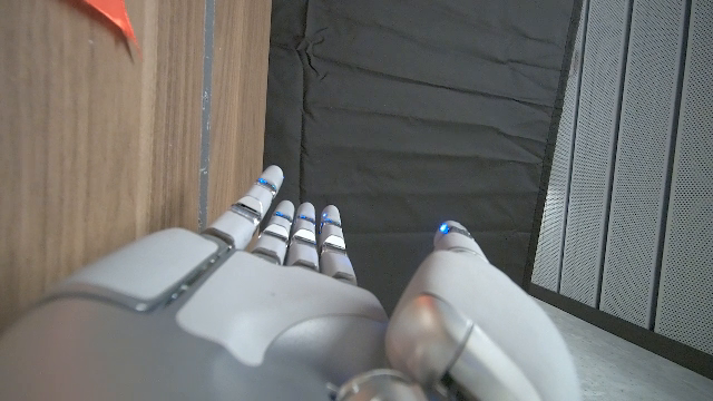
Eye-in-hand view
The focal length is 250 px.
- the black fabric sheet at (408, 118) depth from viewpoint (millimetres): 657
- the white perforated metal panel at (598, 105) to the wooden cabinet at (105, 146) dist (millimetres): 1835
